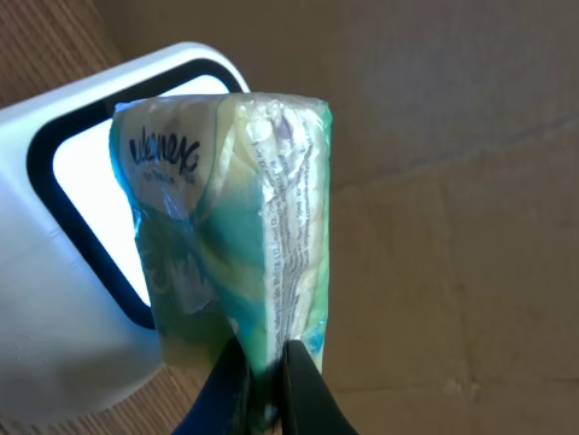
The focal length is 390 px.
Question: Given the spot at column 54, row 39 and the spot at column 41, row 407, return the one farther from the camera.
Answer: the spot at column 54, row 39

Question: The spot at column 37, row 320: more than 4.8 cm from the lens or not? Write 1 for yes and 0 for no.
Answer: 1

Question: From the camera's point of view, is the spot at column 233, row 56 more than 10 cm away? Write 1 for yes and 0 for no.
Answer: 1

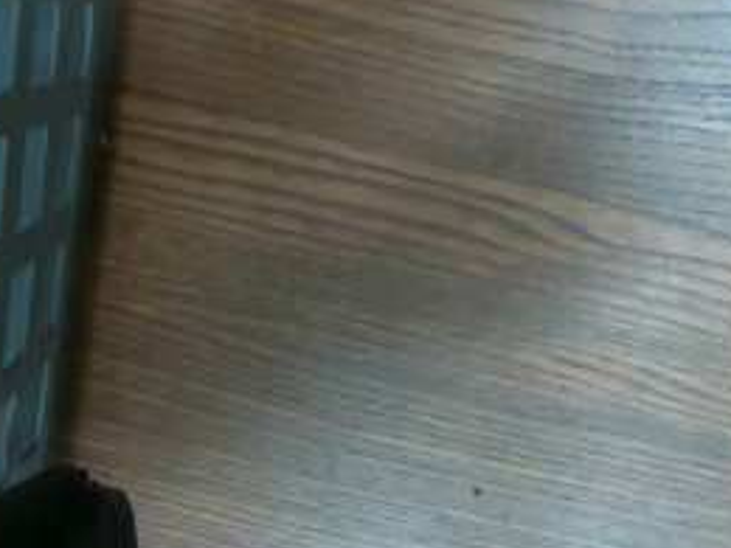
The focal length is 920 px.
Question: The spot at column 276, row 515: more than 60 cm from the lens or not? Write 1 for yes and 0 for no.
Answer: 0

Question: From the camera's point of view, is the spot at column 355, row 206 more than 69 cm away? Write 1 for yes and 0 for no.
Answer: 0

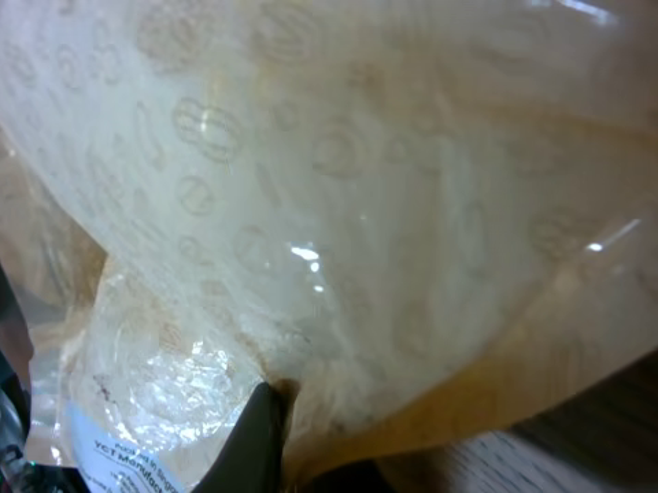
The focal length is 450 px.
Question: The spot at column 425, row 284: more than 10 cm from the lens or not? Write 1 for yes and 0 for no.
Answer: 0

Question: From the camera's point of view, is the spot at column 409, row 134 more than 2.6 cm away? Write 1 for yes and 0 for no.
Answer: 1

